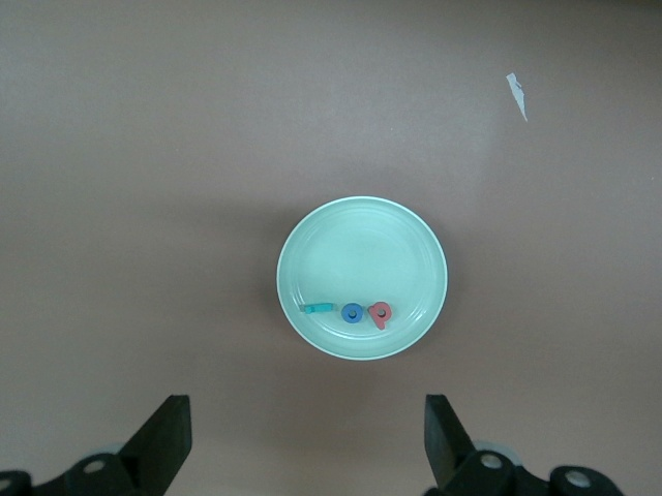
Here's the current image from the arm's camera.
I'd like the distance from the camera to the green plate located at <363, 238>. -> 47.6 centimeters.
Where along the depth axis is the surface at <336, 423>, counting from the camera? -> 53.1 centimeters.
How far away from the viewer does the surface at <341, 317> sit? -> 49.6 centimeters.
